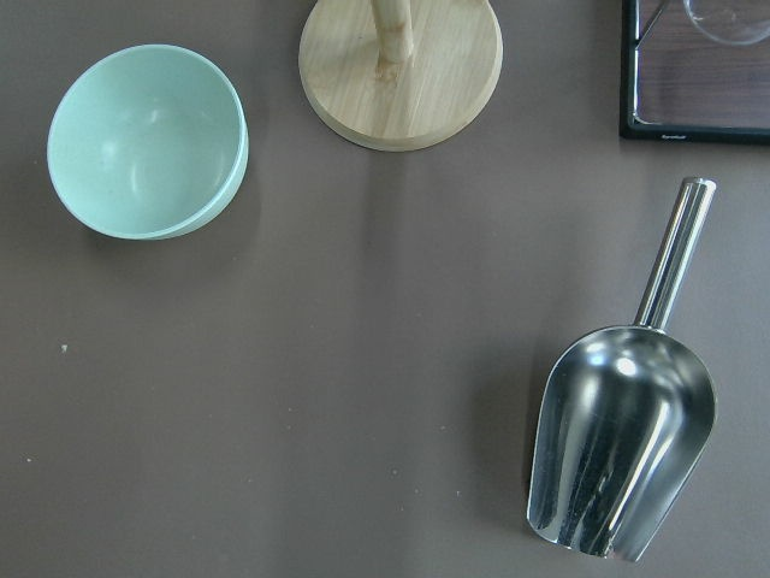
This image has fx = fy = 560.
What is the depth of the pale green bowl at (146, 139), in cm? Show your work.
True size ≈ 13.6 cm
Opposite edges: (47, 142), (248, 142)
Size in pixels = 248 − 47 = 201 px
Distance = focal length × true size ÷ size in pixels = 560 × 13.6 ÷ 201 = 37.9 cm
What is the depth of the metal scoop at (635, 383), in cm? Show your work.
True size ≈ 23.7 cm
Opposite edges: (580, 552), (704, 178)
Size in pixels = √((704 − 580)² + (552 − 178)²) = 394 px
Distance = focal length × true size ÷ size in pixels = 560 × 23.7 ÷ 394 = 33.7 cm
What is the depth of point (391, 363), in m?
0.382
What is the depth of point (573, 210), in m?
0.387
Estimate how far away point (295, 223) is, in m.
0.403
